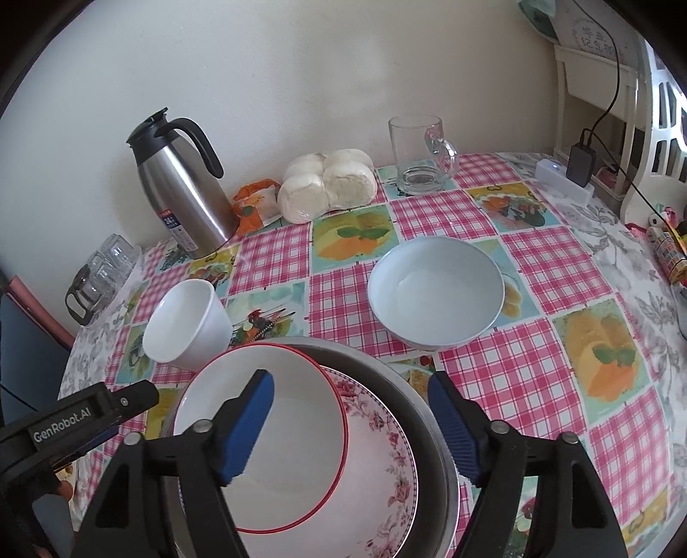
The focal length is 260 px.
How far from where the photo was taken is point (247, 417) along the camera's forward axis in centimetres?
8.2

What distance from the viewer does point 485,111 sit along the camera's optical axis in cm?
38.4

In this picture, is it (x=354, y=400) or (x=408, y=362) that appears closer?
(x=354, y=400)

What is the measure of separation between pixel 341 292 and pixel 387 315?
3.42 inches

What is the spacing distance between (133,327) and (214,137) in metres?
0.402

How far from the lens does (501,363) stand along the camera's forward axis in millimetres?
203

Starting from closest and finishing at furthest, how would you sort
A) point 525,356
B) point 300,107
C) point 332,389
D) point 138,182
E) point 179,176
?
point 332,389
point 525,356
point 179,176
point 300,107
point 138,182

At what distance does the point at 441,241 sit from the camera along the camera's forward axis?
235 millimetres

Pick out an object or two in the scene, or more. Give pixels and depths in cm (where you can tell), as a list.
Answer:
- metal basin (428, 444): 13.6 cm
- red-rimmed white bowl (296, 412)
- pale blue bowl (434, 292): 23.2 cm
- white squarish bowl (188, 326): 30.9 cm
- white power strip (563, 180)
- floral plate (381, 429): 15.9 cm

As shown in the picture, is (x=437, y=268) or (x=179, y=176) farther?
(x=179, y=176)

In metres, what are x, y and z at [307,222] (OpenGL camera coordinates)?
(-0.063, 0.124, -0.395)

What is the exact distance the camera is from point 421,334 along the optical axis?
0.208 meters

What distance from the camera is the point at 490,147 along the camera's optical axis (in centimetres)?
44.7

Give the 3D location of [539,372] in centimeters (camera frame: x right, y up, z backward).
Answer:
(17.1, -6.2, -18.5)

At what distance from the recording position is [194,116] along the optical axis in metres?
0.357

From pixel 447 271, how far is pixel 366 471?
0.186 m

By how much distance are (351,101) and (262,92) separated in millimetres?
168

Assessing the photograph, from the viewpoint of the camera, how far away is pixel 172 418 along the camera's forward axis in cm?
17.5
